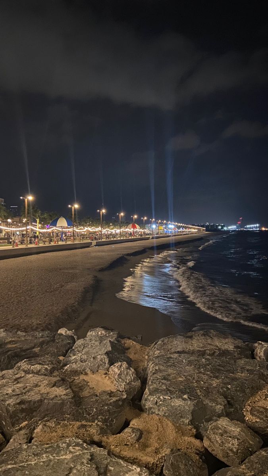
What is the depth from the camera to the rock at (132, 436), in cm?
340.0
